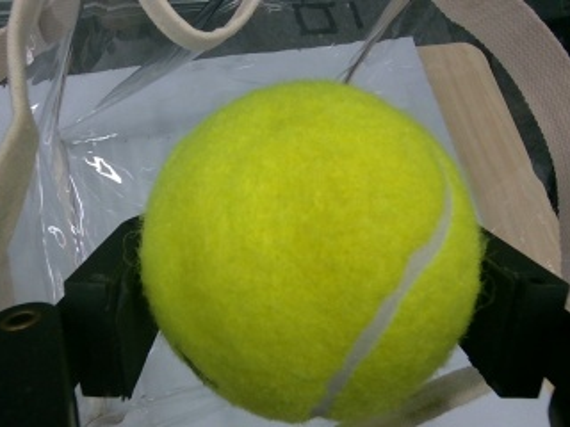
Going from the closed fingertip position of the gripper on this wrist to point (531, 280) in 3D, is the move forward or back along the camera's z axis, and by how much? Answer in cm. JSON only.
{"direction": "back", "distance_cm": 4.1}

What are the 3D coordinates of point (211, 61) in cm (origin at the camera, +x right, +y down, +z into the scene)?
(-6.6, -13.5, 33.9)

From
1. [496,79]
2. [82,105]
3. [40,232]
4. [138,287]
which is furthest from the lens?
[496,79]

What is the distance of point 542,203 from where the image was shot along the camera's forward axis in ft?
1.297

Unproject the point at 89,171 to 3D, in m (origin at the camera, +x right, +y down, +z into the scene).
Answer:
(-0.153, -0.033, 0.294)

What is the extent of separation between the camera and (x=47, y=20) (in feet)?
0.431

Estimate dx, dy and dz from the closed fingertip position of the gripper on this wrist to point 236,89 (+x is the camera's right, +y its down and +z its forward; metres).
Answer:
(-0.046, -0.115, 0.224)

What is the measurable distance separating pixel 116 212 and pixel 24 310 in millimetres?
243

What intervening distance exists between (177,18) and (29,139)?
0.215ft

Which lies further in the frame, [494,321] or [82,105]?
[82,105]

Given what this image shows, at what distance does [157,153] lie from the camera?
309mm

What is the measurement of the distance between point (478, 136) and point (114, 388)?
41.1cm

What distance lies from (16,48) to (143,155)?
0.218m

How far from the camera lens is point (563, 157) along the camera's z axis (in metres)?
0.200

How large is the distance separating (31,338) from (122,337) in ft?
0.050

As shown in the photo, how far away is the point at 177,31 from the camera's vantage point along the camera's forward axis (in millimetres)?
129

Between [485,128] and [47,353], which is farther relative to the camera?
[485,128]

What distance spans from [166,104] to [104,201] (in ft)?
0.319

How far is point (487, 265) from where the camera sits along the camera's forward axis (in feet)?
0.260

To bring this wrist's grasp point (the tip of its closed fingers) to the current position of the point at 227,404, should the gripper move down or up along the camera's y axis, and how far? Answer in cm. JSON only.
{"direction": "down", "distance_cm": 12.8}

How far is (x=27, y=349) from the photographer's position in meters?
0.055

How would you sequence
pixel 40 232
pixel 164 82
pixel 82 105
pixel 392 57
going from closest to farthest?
1. pixel 40 232
2. pixel 82 105
3. pixel 164 82
4. pixel 392 57

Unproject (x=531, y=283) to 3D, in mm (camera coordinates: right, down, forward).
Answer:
(43, 12, 70)

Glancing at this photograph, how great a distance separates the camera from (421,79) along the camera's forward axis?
38.0 centimetres

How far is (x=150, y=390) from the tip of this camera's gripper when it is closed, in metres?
0.212

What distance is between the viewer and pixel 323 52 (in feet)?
1.196

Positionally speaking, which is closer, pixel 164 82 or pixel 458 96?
pixel 164 82
